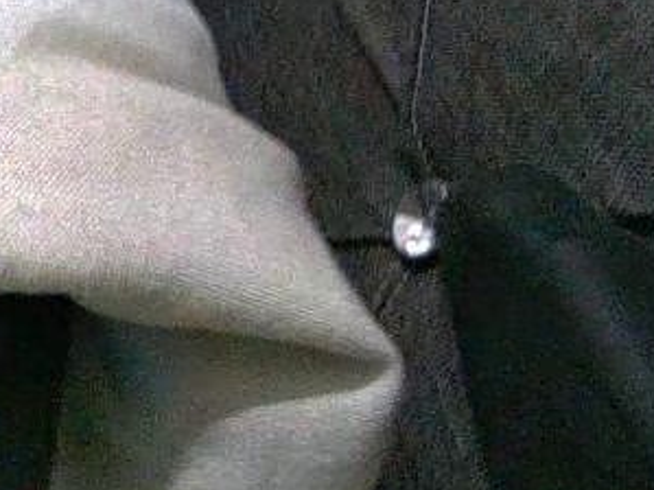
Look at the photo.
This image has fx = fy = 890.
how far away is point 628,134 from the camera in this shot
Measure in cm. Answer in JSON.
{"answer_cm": 16.0}
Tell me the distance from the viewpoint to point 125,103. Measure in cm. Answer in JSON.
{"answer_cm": 8.2}
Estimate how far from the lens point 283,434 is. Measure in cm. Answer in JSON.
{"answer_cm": 9.2}
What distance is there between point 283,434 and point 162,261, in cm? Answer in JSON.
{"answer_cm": 2.7}
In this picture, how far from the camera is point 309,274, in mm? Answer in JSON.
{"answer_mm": 88}
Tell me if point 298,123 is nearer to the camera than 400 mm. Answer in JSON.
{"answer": true}
